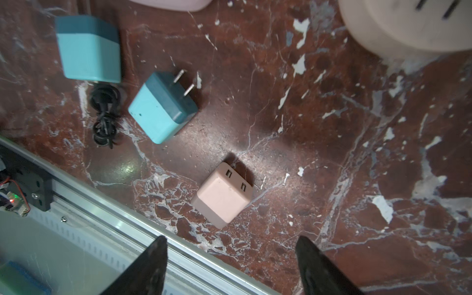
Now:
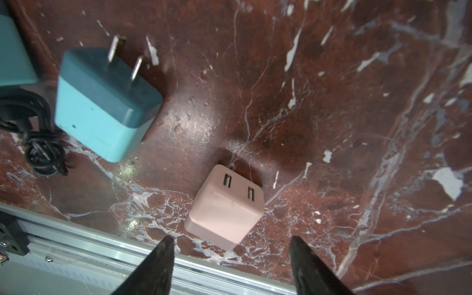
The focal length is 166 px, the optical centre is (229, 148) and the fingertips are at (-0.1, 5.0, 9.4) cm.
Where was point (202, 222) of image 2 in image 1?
[205, 199]
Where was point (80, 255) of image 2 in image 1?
[90, 221]
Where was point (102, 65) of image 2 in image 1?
[169, 83]
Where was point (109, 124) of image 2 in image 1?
[164, 118]
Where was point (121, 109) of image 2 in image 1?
[175, 110]
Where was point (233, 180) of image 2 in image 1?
[233, 175]
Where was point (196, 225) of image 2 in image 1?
[200, 201]
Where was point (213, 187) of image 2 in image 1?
[218, 174]
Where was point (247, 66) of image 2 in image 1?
[255, 101]
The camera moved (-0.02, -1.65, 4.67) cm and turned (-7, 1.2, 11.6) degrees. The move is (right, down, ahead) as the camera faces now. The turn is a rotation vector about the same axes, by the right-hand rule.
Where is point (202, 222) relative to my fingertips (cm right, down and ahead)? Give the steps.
Match in image 1: (205, 199)
Lens distortion: small
With the camera's turn undone = (205, 199) rotated by (7, -1.2, -11.6) degrees = (211, 182)
Parallax in y = 182 - 222 = -40 px
Pixels from centre = 182 - 148 = 34 px
Depth = (focal length * move down - pixels from centre * move ahead) / parallax = (166 * (-1.65) - 34 * 4.67) / (-40) = (-273.9 - 158.78) / (-40) = -432.68 / (-40) = 10.8 cm
Right of the camera: about -1.8 cm
Down from the camera: about 4.5 cm
Offset = (right, down, depth) - fingertips = (-1.8, 4.5, 10.8) - (-0.1, 5.0, 9.4) = (-1.7, -0.5, 1.4) cm
Between the fingers? maybe
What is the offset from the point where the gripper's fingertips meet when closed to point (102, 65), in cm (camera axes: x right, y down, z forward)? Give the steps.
Match in image 1: (169, 83)
Lens distortion: small
With the camera's turn undone = (169, 83) rotated by (7, -1.2, -11.6) degrees = (147, 73)
Parallax in x = 147 - 102 = 45 px
Pixels from centre = 147 - 229 = -82 px
Depth = (focal length * move right - pixels from centre * move ahead) / parallax = (166 * (-0.02) - (-82) * 4.67) / 45 = (-3.32 - (-382.94)) / 45 = 379.62 / 45 = 8.4 cm
Right of the camera: about -6.4 cm
Down from the camera: about -4.0 cm
Offset = (right, down, depth) - fingertips = (-6.4, -4.0, 8.4) - (-0.1, 5.0, 9.4) = (-6.3, -9.0, -1.0) cm
Between the fingers? no
